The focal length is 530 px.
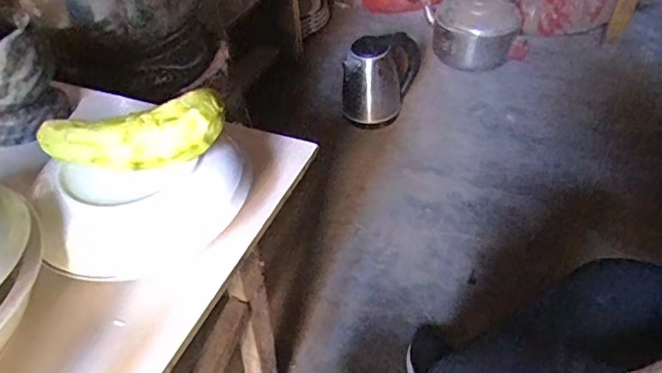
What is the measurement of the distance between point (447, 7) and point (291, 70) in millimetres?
467

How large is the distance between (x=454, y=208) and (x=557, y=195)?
0.254 meters

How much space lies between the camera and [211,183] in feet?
1.466

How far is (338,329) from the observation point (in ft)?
3.271

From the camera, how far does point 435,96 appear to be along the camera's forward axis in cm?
146.5

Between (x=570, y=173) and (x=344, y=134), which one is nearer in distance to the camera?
(x=570, y=173)

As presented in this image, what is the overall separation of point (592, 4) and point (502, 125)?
58.7 cm

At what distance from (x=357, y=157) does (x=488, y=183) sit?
32.4cm

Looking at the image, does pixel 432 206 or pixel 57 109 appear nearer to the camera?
pixel 57 109

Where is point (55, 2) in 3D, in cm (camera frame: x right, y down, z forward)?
(-36.5, -24.4, 70.3)

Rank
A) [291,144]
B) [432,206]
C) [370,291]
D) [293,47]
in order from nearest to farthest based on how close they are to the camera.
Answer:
1. [291,144]
2. [370,291]
3. [432,206]
4. [293,47]

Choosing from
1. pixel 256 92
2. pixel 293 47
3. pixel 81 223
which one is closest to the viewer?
pixel 81 223

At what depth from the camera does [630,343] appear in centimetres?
46.6

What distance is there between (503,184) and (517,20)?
1.950ft

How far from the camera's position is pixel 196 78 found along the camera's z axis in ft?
2.933

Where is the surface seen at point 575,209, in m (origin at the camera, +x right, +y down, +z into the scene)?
(0.555, 0.052, 1.206)

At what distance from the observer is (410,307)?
1.019 metres

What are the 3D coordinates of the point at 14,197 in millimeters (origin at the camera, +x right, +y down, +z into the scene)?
(-248, 8, 414)

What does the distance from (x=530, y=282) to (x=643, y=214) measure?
1.189ft

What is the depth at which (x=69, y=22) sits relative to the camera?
731 millimetres

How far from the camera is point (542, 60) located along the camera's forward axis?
62.23 inches

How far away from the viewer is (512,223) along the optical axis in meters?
1.162

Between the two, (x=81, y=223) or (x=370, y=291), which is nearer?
(x=81, y=223)
